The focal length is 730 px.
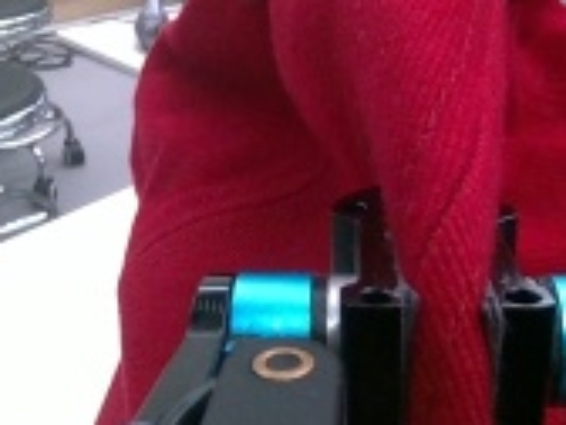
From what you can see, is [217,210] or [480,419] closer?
[480,419]

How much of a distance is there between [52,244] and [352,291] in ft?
1.486

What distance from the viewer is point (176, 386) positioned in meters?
0.076

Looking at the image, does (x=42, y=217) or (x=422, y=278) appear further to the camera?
(x=42, y=217)

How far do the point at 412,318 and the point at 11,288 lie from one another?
0.422m

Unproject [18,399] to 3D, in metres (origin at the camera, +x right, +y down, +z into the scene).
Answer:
(-0.132, 0.094, 0.380)

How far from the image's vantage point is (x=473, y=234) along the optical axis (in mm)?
86

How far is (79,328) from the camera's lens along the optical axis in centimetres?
42.5

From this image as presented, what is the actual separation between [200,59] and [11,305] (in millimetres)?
334

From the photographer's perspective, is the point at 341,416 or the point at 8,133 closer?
the point at 341,416

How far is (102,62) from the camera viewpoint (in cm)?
253.0

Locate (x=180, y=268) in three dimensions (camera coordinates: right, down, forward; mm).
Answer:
(-20, 11, 145)

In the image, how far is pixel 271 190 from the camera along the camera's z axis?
144mm

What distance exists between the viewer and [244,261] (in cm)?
14.1

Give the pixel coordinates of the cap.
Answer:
(510, 150)

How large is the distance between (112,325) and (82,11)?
8.823 feet

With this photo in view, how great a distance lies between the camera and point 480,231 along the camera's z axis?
0.086 meters

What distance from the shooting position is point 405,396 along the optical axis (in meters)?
0.084
